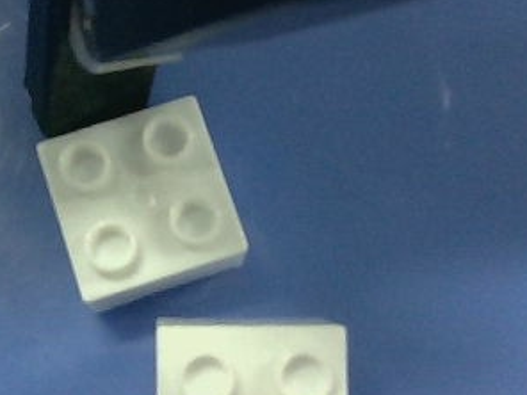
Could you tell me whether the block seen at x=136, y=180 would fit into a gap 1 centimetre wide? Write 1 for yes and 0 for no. 0
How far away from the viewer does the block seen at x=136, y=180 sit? 15.0 centimetres
